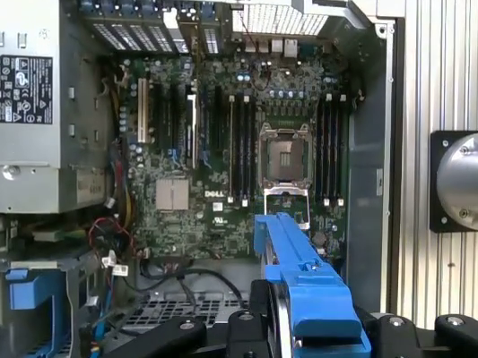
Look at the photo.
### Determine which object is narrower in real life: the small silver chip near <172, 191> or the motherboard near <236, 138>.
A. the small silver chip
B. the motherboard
A.

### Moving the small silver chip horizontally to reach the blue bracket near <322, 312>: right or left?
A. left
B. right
B.

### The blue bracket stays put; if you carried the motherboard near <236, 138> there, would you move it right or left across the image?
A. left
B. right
B.

